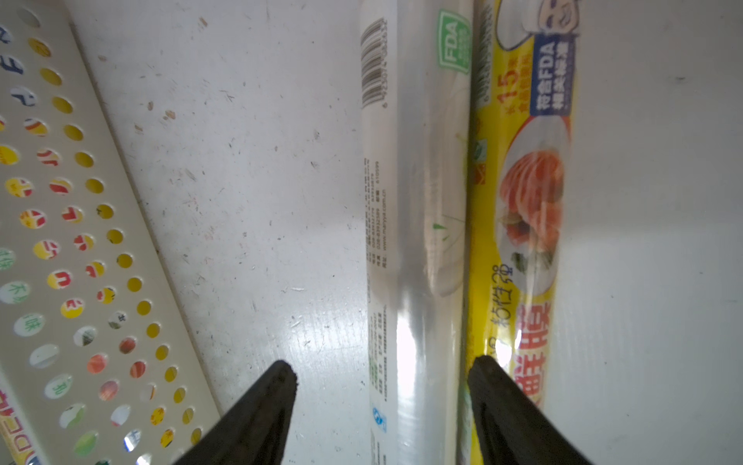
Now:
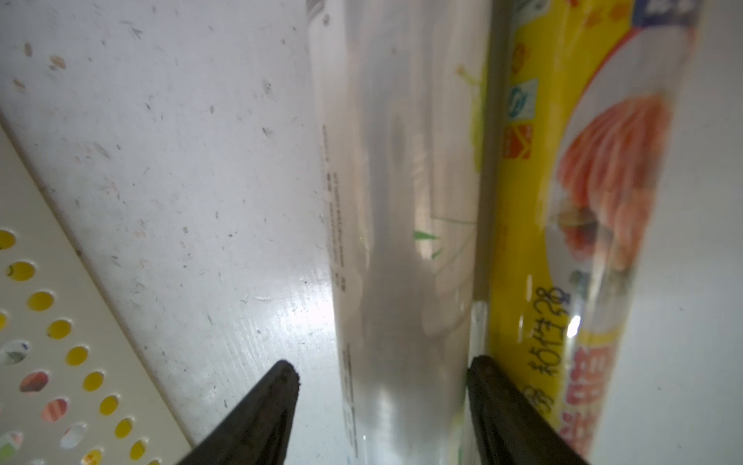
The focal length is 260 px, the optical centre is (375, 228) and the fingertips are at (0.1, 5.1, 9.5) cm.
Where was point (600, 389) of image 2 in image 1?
[540, 337]
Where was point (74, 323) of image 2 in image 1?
[153, 305]
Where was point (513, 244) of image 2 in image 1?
[480, 237]
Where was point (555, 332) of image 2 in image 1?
[505, 295]
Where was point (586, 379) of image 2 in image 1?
[528, 329]
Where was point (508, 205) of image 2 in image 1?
[474, 213]
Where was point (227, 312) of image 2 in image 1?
[269, 301]
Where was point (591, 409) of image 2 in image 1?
[535, 353]
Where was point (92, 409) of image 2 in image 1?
[160, 375]
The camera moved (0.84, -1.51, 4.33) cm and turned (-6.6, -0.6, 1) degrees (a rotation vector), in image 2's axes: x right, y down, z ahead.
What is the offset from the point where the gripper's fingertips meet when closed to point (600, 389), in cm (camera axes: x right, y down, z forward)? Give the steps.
Same point in image 1: (540, 337)
Lens distortion: small
Without the rotation = (540, 337) rotated by (6.6, 0.6, -1) degrees = (539, 301)
Disparity in y = 301 - 389 = -88 px
Pixels from centre = 301 - 228 = 73 px
Depth = (focal length · move down - pixels from centre · move ahead) / disparity = (260 · (-1.51) - 73 · 4.33) / (-88) = (-392.6 - 316.09) / (-88) = -708.69 / (-88) = 8.1 cm
Right of the camera ≈ 7.0 cm
Down from the camera ≈ 4.7 cm
From the fingertips = (right, down, depth) - fingertips = (7.0, 4.7, 8.1) - (0.1, 5.1, 9.5) = (6.9, -0.4, -1.4) cm
Between the fingers? no
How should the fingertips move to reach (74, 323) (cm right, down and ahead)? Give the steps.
Same point in image 1: (153, 305)
Lens distortion: small
Without the rotation = (153, 305) rotated by (6.6, 0.6, -1) degrees = (165, 277)
Disparity in x = 165 - 74 = 91 px
Pixels from centre = 165 - 375 = -210 px
Depth = (focal length · move right - pixels from centre · move ahead) / disparity = (260 · 0.84 - (-210) · 4.33) / 91 = (218.4 - (-909.3)) / 91 = 1127.7 / 91 = 12.4 cm
Right of the camera ≈ -14.4 cm
Down from the camera ≈ 4.2 cm
From the fingertips = (right, down, depth) - fingertips = (-14.4, 4.2, 12.4) - (0.1, 5.1, 9.5) = (-14.5, -0.9, 2.9) cm
Between the fingers? no
